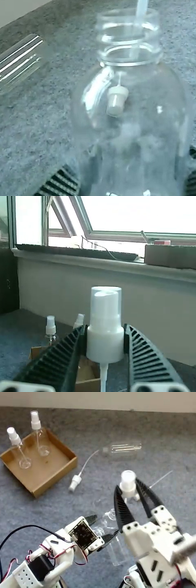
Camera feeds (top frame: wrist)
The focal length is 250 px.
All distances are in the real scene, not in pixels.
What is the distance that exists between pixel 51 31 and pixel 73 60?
0.112 metres

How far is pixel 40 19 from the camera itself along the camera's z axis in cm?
49.4

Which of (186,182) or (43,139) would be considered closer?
(186,182)

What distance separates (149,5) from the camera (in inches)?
17.62

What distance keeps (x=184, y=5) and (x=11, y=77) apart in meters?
0.297

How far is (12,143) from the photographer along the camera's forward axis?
0.269m

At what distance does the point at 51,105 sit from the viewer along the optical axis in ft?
0.994

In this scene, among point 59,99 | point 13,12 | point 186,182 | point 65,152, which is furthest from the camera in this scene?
point 13,12

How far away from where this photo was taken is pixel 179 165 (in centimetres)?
10.1

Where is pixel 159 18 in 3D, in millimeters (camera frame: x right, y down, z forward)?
(97, -126, 406)

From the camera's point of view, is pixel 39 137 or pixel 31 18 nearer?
pixel 39 137

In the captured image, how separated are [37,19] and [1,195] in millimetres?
355

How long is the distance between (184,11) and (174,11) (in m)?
0.017

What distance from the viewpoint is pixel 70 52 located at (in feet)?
1.261

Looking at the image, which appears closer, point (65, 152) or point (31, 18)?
point (65, 152)

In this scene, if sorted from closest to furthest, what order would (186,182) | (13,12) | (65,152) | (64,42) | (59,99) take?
(186,182), (65,152), (59,99), (64,42), (13,12)

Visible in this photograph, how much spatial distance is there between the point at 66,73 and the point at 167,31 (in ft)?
0.527

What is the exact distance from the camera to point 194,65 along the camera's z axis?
302mm

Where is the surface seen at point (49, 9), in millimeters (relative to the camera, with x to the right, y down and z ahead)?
(-95, -174, 521)

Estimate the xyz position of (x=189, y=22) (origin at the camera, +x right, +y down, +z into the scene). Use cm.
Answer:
(13.7, -11.2, 37.8)

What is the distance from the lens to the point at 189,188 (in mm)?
90

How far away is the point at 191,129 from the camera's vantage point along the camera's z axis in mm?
232

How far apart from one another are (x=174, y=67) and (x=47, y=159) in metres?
0.180
